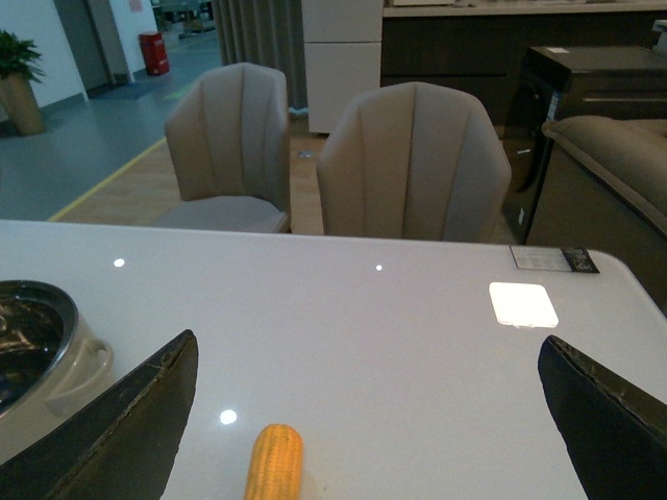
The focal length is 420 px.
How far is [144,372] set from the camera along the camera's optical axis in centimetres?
8.2

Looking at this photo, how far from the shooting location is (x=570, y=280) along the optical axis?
0.704 m

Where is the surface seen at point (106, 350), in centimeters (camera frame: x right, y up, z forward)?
(-22.7, -9.6, 41.2)

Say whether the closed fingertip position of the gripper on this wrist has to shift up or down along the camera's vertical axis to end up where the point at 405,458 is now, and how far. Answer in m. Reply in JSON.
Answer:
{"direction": "down", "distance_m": 0.191}

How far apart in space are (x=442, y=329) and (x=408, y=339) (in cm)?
5.6

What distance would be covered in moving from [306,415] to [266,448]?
0.103 meters

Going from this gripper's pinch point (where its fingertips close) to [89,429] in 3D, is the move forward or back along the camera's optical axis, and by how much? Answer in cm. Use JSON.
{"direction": "back", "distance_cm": 3.3}

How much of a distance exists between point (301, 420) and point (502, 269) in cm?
45.9

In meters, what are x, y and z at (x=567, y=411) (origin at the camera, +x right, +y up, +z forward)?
(0.051, -0.034, 0.089)

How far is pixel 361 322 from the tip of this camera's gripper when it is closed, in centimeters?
53.1

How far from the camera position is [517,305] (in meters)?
0.651

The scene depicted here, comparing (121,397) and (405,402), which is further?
(405,402)

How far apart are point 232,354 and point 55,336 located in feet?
0.685

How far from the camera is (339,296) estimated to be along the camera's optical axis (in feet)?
2.223

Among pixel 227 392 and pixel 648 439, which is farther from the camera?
pixel 227 392

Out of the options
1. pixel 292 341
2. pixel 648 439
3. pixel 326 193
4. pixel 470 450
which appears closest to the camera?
pixel 648 439

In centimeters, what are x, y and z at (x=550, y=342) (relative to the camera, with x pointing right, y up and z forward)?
(5.1, -2.1, 9.7)

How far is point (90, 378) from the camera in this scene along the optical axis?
39.7 centimetres

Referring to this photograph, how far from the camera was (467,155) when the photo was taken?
983mm

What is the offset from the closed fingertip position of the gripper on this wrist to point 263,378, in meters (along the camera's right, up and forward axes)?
(-0.098, -0.135, 0.428)

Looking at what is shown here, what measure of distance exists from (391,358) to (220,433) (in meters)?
0.235

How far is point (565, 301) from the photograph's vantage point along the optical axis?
657 millimetres

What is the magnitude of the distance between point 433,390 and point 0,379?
0.513m

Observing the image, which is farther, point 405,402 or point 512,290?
point 512,290

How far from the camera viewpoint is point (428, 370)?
1.773 ft

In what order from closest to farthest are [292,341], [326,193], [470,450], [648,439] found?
[648,439] < [470,450] < [292,341] < [326,193]

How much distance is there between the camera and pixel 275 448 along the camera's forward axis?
0.379 metres
